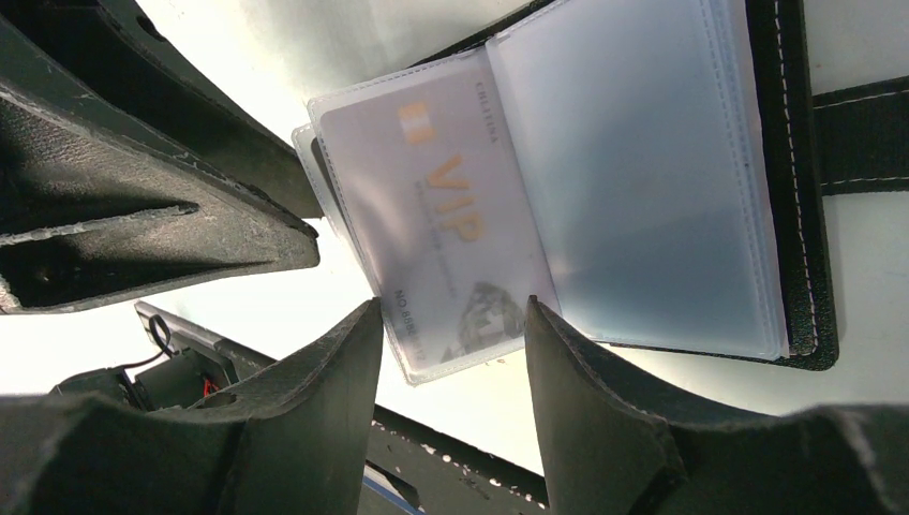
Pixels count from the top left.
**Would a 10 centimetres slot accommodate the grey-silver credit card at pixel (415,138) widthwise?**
yes

